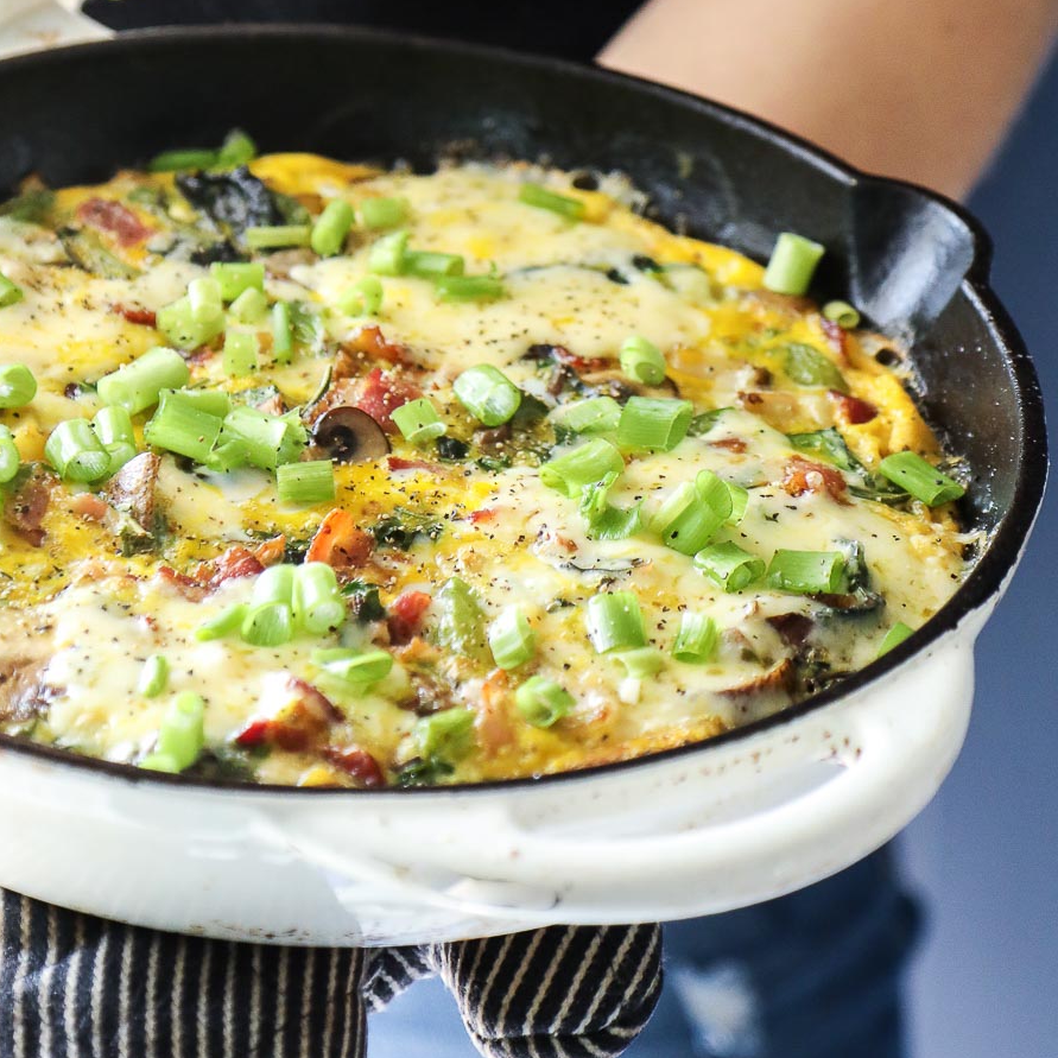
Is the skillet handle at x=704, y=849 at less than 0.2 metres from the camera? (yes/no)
No.
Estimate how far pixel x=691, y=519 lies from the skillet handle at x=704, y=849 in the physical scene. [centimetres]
10.5 centimetres.
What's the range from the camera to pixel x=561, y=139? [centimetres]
72.1 centimetres.
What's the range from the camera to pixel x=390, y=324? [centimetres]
66.3 centimetres.
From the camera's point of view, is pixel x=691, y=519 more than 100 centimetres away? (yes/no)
No.
